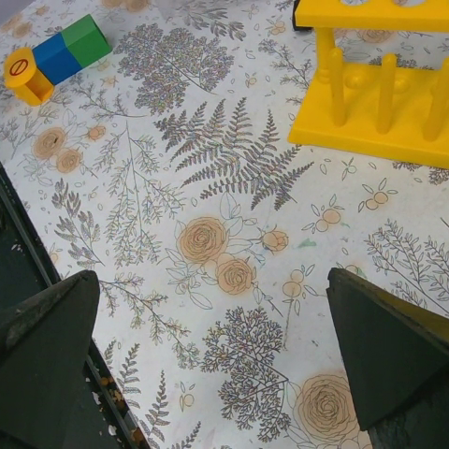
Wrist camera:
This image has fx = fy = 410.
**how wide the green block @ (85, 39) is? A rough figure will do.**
0.04 m.

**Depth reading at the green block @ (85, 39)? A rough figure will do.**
0.43 m.

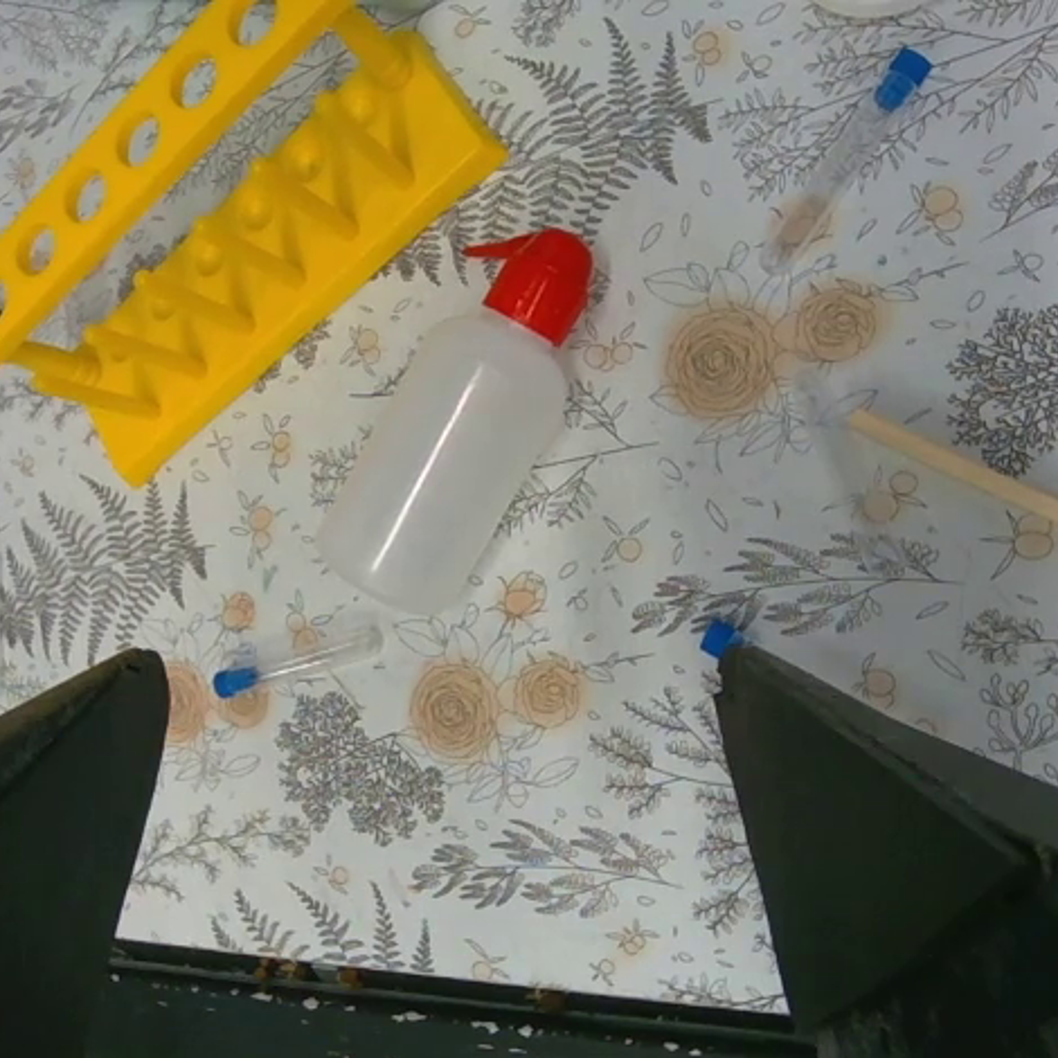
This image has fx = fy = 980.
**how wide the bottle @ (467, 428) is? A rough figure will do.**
0.06 m.

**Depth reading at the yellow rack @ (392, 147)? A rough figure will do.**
0.41 m.

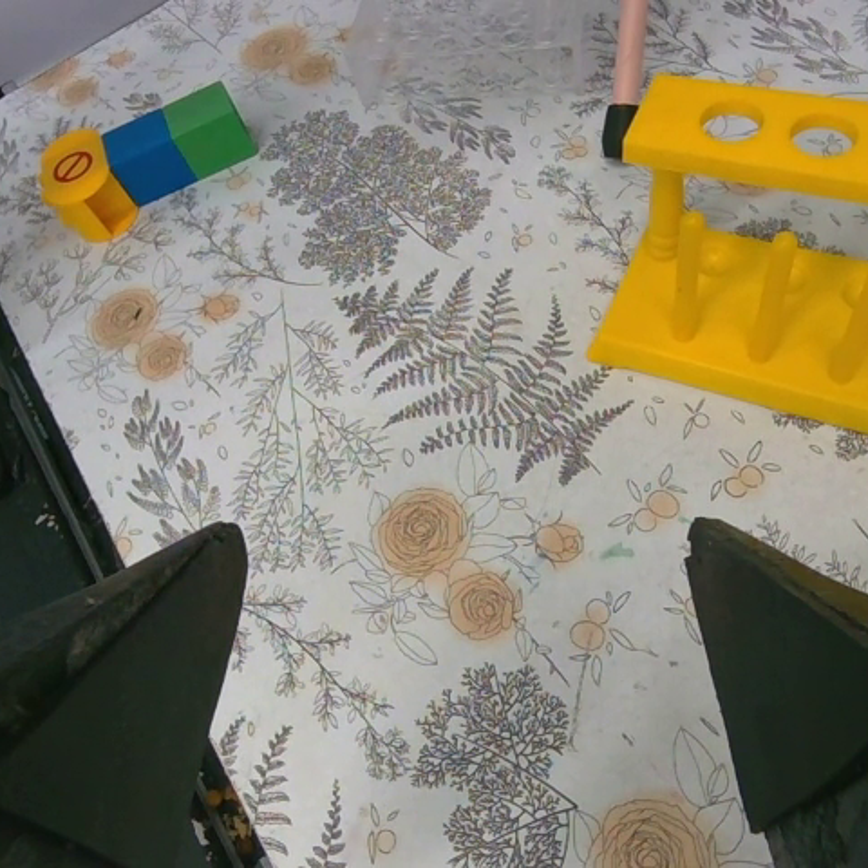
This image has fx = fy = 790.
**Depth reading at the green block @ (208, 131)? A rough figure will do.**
0.44 m.

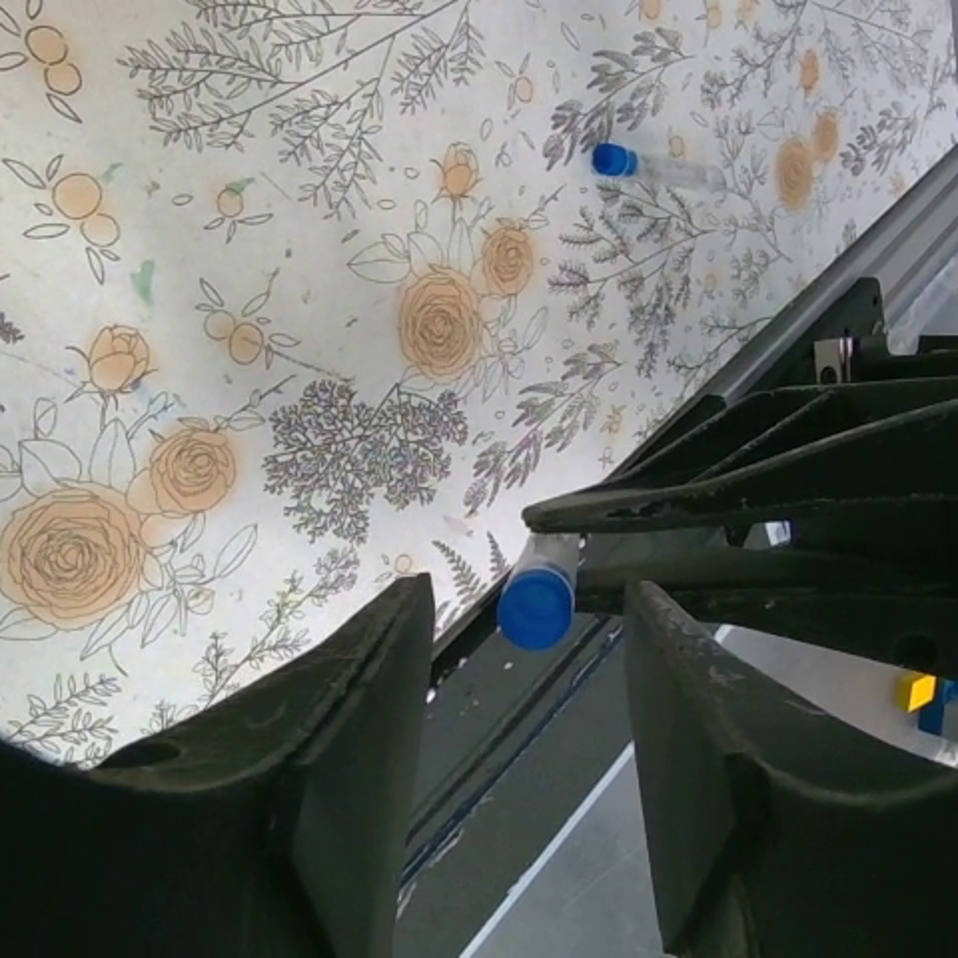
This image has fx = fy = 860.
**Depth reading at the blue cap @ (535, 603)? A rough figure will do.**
0.15 m.

